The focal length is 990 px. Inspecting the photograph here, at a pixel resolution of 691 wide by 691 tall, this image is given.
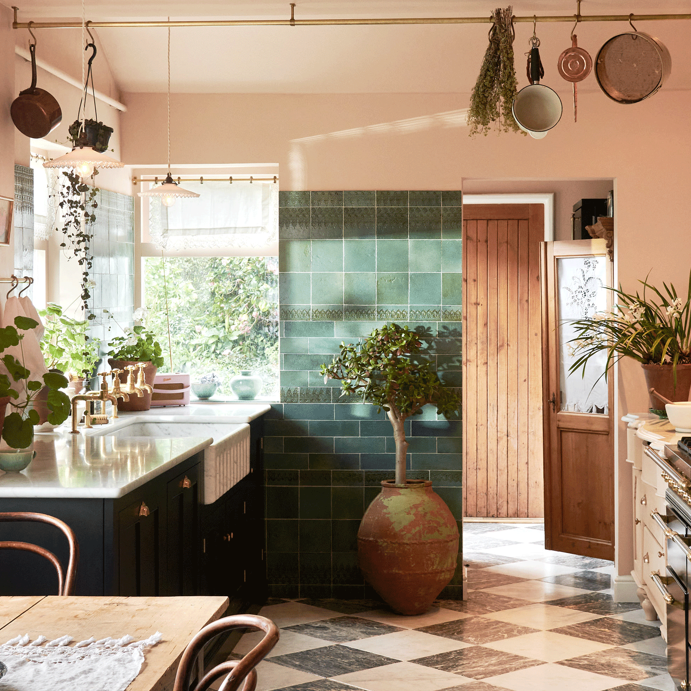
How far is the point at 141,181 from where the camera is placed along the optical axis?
576 cm

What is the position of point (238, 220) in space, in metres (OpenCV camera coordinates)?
(-0.62, -0.72, 5.80)

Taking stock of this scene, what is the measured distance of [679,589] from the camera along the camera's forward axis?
350 cm

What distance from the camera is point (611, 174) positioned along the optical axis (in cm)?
518

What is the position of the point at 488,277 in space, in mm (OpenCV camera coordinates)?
(1013, -485, 7026)

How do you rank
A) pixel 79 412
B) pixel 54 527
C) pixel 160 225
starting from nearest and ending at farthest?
pixel 54 527 → pixel 79 412 → pixel 160 225

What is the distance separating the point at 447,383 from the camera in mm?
5242

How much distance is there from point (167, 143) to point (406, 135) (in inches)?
50.8

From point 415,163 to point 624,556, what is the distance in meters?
2.37

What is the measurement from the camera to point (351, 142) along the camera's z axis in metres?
5.30

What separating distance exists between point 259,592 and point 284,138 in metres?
2.41

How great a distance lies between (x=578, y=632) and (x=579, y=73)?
2.57 m

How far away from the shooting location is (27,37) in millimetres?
4367

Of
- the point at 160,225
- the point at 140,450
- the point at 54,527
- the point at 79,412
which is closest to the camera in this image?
the point at 54,527

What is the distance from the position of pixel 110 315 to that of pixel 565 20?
9.18 feet

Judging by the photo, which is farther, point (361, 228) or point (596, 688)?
point (361, 228)

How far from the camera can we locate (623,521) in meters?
5.17

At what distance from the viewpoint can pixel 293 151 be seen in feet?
17.5

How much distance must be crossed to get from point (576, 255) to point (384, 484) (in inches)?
74.0

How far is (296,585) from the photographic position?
210 inches

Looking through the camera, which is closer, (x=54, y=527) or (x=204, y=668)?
(x=54, y=527)

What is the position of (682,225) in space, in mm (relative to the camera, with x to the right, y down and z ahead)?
(1753, -624, 5121)
